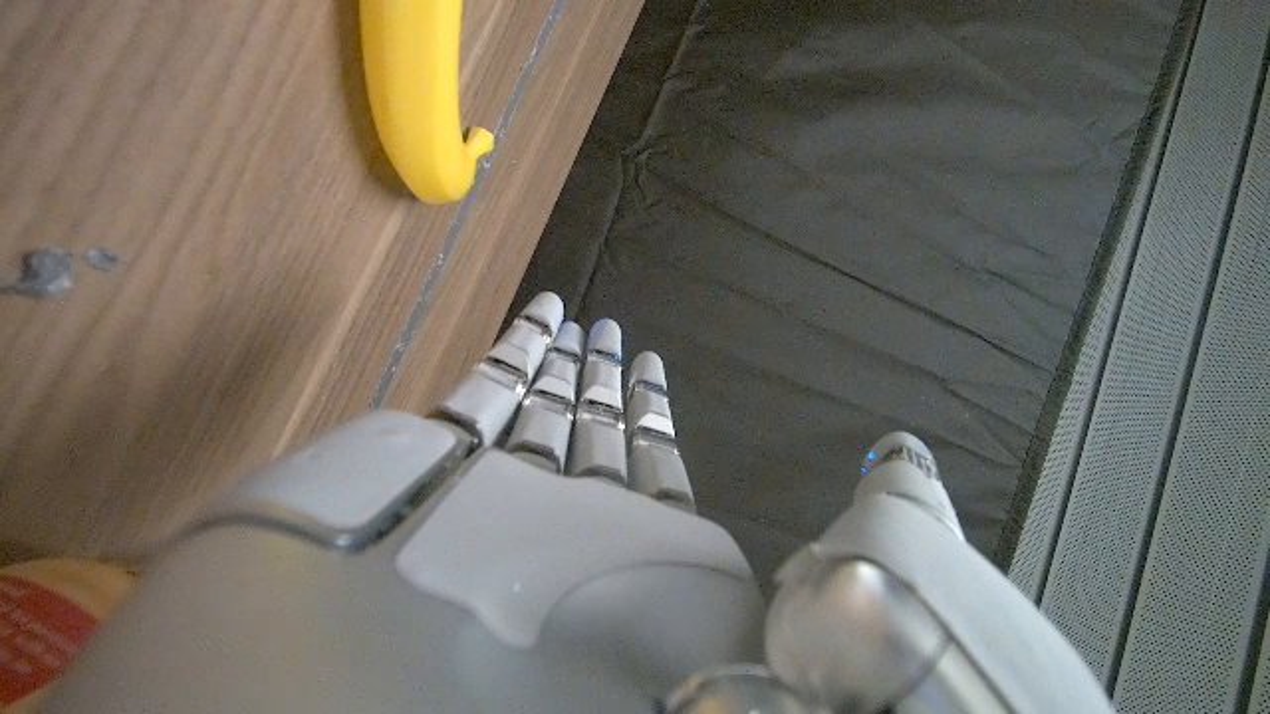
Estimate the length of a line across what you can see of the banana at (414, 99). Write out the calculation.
Actual size ≈ 3.8 cm
Edge pixels: (369, 110), (458, 89)
Apparent size = √((458 - 369)² + (110 - 89)²) = 91 px
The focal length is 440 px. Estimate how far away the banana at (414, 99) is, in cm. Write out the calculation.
Distance = focal length × actual size / apparent size = 440 × 3.8 / 91 = 18.4 cm
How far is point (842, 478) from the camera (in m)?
0.669
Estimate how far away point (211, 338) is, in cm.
16.8
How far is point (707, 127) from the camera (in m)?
0.643
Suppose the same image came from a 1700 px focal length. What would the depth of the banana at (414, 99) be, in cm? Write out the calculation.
Distance = focal length × actual size / apparent size = 1700 × 3.8 / 91 = 71.0 cm
